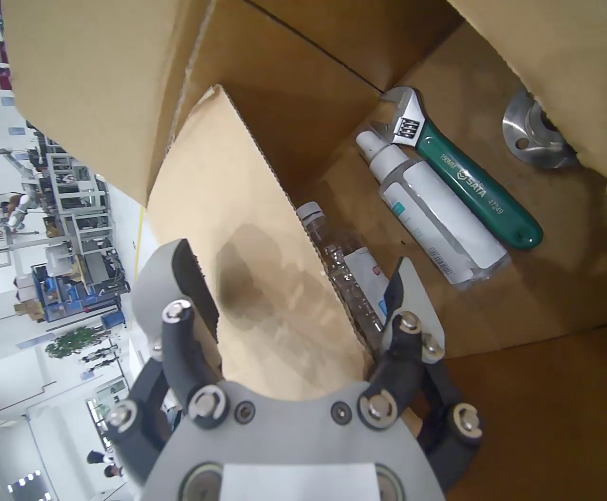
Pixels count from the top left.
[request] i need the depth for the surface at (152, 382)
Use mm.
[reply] 74 millimetres
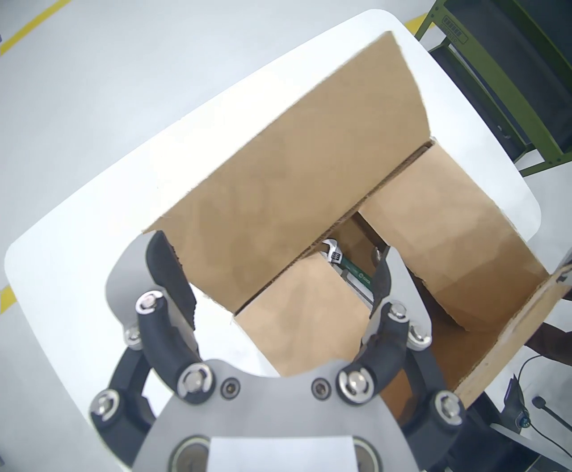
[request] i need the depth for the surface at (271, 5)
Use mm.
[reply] 1141 millimetres
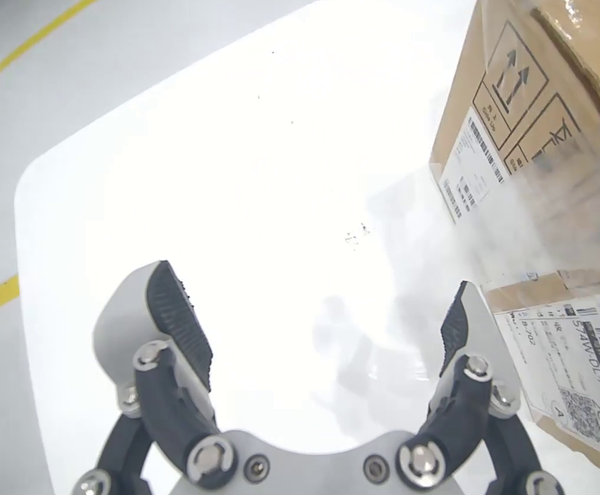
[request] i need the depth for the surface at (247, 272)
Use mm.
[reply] 277 millimetres
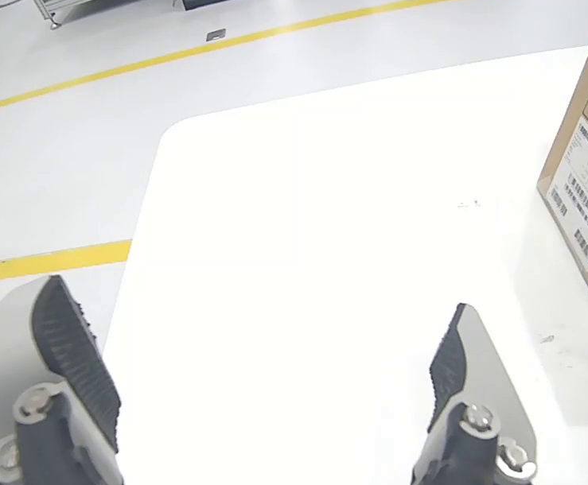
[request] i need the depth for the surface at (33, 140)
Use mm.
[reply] 1962 millimetres
